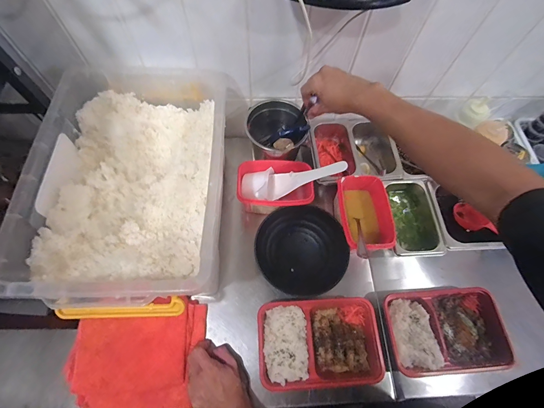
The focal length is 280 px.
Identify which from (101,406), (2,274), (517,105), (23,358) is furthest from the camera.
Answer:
(517,105)

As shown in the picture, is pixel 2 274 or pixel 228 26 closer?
pixel 2 274

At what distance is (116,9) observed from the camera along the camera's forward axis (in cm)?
44.4

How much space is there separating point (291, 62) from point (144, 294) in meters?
0.480

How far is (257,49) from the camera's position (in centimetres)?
52.0

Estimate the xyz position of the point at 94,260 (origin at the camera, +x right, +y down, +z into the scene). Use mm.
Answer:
(-291, 93, 456)

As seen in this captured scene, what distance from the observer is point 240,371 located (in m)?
0.502

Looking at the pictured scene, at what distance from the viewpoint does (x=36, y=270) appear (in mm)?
394

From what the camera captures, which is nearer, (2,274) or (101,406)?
(2,274)

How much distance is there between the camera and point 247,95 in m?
0.611

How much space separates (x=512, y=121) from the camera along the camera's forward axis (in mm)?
716

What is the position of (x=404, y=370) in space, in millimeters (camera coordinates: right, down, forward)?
(235, 295, 493)

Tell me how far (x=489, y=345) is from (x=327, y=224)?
1.234 feet

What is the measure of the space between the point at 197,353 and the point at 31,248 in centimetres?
30.5

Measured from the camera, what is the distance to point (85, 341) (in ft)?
1.664

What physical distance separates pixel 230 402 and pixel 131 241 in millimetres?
318

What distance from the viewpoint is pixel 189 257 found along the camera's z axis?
18.81 inches

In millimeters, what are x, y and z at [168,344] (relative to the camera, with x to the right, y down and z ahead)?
(-188, 257, 507)

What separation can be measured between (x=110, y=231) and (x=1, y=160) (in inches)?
13.38

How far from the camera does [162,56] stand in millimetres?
511

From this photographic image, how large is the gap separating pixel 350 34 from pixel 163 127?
0.399m

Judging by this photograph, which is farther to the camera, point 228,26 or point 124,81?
point 124,81

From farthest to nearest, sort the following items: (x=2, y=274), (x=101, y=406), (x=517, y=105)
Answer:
(x=517, y=105)
(x=101, y=406)
(x=2, y=274)
